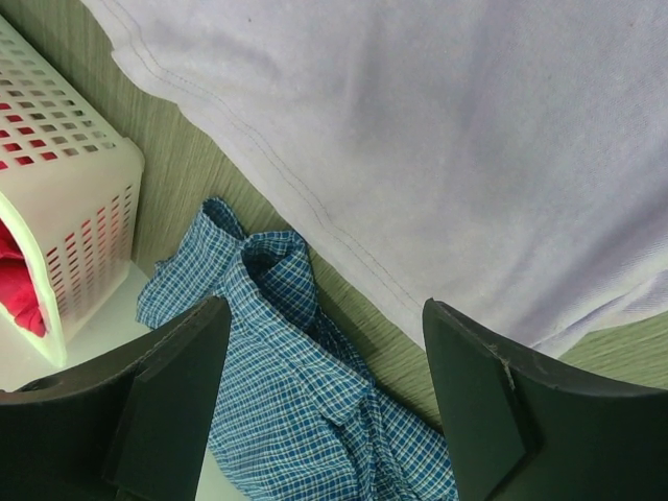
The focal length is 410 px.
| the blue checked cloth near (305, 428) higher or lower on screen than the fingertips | lower |
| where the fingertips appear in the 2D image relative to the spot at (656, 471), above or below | above |
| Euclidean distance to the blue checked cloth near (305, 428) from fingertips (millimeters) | 166 |
